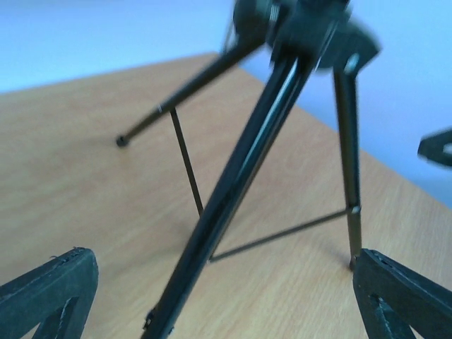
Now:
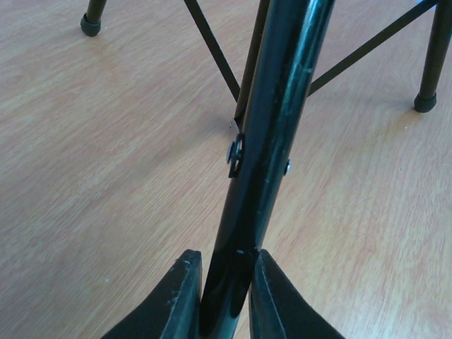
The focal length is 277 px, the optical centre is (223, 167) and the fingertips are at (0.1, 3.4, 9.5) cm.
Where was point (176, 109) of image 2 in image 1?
[168, 209]
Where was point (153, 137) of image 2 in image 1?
[145, 230]
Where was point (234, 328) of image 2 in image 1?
out of view
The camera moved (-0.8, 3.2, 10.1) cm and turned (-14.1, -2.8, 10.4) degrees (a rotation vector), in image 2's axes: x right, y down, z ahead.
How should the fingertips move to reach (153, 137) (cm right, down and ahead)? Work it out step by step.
In image 1: (145, 230)
Lens distortion: small
Without the rotation = (145, 230) rotated by (14.1, 2.8, -10.4) degrees = (168, 172)
Shift in y = 172 - 137 = 35 px
Pixels from centre = 172 - 167 = 5 px
Depth = (focal length · move down - pixels from centre · move ahead) / shift = (277 · 3.2 - 5 · 10.1) / 35 = (886.4 - 50.5) / 35 = 835.9 / 35 = 23.9 cm
Right of the camera = (x - centre x) · depth / focal length = (153 - 223) · 23.9 / 277 = -6.0 cm
Down from the camera = (y - centre y) · depth / focal length = (137 - 167) · 23.9 / 277 = -2.6 cm
Offset = (right, down, depth) - fingertips = (-6.0, -2.6, 23.9) - (0.1, 3.4, 9.5) = (-6.1, -6.0, 14.4) cm
Would closing now pinch that exact spot? no
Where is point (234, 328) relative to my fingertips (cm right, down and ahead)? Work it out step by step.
In image 1: out of view, so can't triangulate
Depth ≈ 8.9 cm
Right of the camera = (x - centre x) · depth / focal length = (234 - 223) · 8.9 / 277 = 0.4 cm
Down from the camera = (y - centre y) · depth / focal length = (328 - 167) · 8.9 / 277 = 5.2 cm
Offset = (right, down, depth) - fingertips = (0.4, 5.2, 8.9) - (0.1, 3.4, 9.5) = (0.3, 1.8, -0.6) cm
Would closing now pinch that exact spot? maybe
